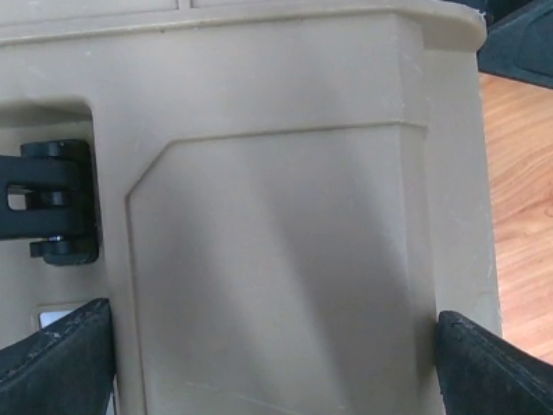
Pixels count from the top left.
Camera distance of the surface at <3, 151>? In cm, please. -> ~14.7 cm
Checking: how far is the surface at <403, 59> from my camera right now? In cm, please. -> ~13.3 cm
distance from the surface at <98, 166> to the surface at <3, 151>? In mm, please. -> ~35 mm
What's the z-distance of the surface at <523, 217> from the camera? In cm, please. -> ~35.0 cm
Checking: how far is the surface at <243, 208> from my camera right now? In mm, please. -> ~129 mm
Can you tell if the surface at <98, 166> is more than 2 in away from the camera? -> yep
